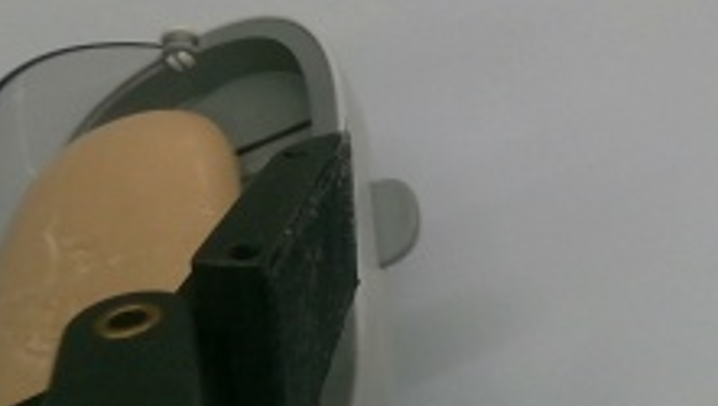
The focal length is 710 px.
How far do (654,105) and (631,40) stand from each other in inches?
1.20

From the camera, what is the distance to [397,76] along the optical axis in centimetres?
23.6

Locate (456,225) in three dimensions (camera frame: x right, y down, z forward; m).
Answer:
(0.029, 0.007, 0.205)

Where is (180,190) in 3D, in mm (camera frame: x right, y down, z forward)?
(-34, -3, 146)

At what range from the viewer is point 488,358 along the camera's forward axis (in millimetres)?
184

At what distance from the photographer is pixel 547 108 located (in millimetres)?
226

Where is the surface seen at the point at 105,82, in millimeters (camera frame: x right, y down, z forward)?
(-63, -31, 187)

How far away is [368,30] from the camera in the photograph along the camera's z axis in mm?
248

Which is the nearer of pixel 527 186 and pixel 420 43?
pixel 527 186

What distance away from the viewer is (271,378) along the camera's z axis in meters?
0.074

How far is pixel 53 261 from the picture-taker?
14.0 cm

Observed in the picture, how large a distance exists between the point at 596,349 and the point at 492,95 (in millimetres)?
90

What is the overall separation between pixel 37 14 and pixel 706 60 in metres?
0.236

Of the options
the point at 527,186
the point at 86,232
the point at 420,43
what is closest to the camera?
the point at 86,232

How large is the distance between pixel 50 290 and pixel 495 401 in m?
0.105

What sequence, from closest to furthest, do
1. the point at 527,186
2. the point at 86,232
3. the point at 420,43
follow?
1. the point at 86,232
2. the point at 527,186
3. the point at 420,43

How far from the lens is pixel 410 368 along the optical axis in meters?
0.185

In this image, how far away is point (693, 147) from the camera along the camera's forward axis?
21.5 centimetres

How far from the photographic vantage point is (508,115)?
225 millimetres

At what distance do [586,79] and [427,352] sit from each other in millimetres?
111

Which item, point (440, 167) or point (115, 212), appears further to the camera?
point (440, 167)

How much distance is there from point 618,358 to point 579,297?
19 mm
